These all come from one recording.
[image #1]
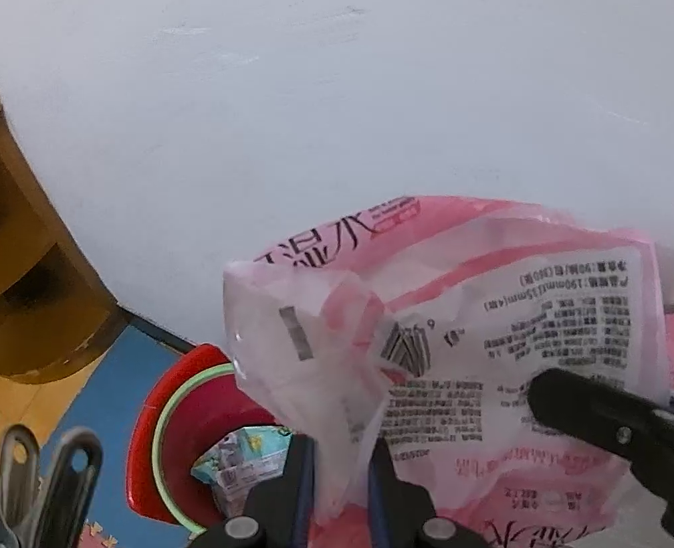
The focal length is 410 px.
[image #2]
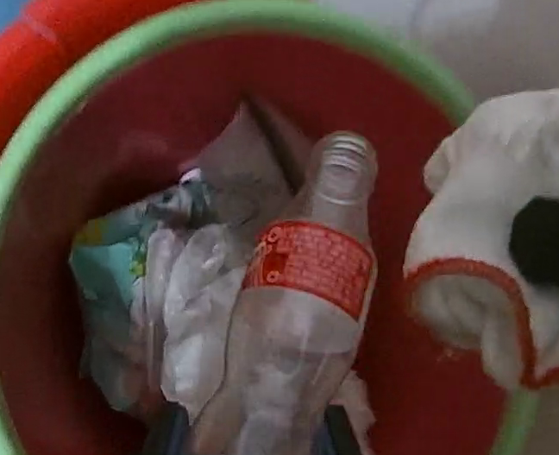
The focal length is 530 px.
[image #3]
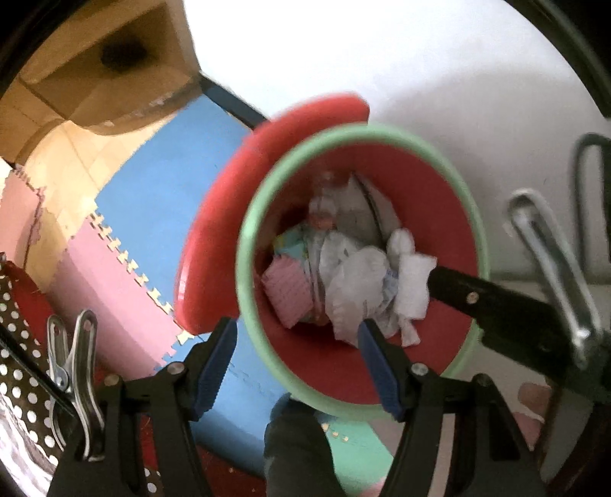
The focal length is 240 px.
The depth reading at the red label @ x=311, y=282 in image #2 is 127 millimeters.
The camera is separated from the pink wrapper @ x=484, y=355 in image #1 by 114 millimeters.
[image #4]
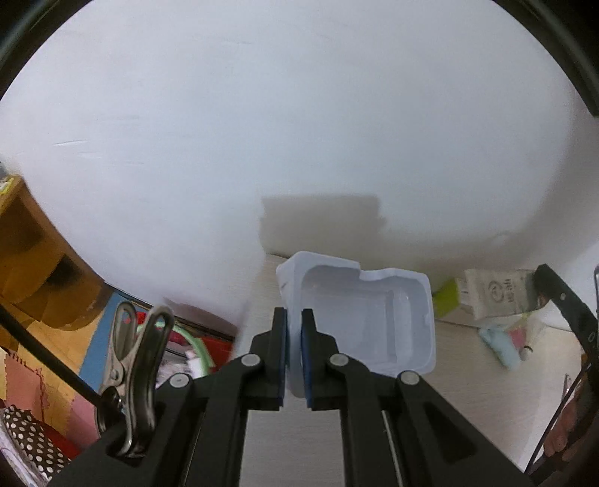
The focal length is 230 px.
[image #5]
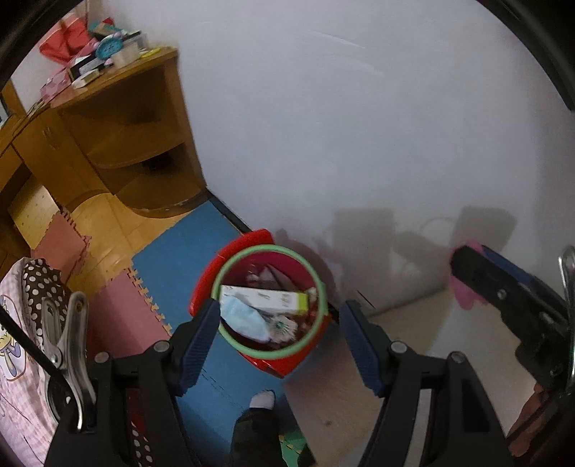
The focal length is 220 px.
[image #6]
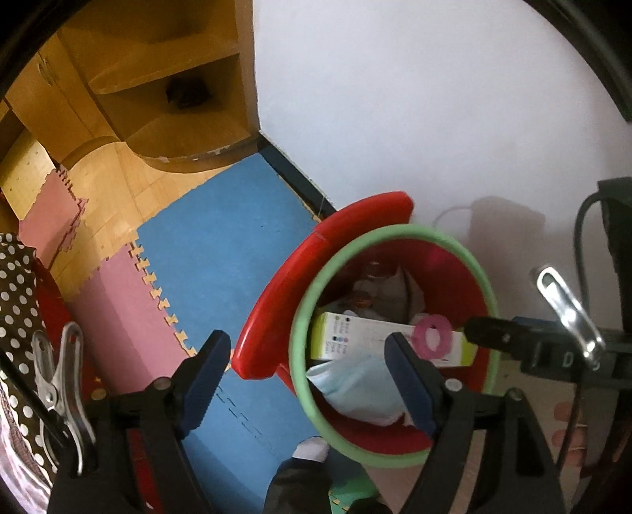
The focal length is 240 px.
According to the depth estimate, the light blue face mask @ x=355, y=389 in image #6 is 187 millimeters from the camera.
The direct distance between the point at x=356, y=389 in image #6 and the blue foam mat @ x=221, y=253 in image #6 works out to 619 millimeters.
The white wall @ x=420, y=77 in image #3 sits 187 millimeters from the camera.
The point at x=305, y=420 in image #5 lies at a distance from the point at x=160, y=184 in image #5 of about 1185 millimeters.
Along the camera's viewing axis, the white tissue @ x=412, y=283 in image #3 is 256 millimeters out.
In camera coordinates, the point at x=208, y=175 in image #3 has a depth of 615 millimeters.
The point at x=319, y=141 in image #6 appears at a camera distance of 501 millimeters.
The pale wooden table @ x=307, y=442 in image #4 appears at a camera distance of 171 millimeters.
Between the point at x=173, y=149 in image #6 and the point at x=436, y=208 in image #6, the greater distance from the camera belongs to the point at x=173, y=149 in image #6.
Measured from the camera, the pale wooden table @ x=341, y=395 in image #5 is 361 millimeters away.
